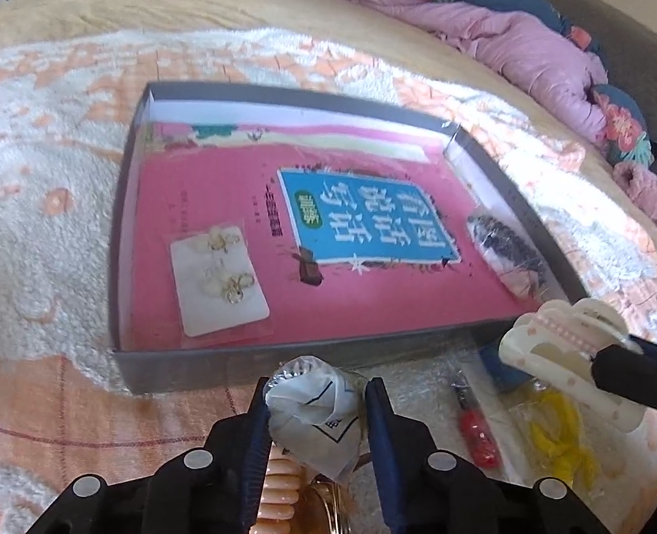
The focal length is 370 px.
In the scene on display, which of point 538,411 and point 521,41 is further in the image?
point 521,41

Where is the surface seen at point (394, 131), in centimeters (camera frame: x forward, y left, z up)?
(34.1, -6.4, 13.2)

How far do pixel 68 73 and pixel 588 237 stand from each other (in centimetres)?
63.8

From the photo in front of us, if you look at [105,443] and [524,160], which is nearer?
[105,443]

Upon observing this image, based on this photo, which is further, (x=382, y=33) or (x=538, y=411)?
(x=382, y=33)

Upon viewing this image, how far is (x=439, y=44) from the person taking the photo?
1007mm

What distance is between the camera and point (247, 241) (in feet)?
0.679

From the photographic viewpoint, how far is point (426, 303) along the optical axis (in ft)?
0.722

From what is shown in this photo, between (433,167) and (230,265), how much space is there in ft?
0.793

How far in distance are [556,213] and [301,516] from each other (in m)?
0.438

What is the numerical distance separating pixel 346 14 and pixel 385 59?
0.464 meters

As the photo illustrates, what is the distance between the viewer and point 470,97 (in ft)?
1.844

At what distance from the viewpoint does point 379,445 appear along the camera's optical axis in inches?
3.35

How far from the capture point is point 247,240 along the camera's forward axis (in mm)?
208

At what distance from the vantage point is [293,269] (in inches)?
8.09

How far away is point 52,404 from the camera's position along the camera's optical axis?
0.116 metres

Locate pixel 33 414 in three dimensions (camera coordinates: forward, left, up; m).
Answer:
(0.108, 0.121, -0.057)

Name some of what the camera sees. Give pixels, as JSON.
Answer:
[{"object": "peach-coloured spiral hair tie", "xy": [280, 506]}]
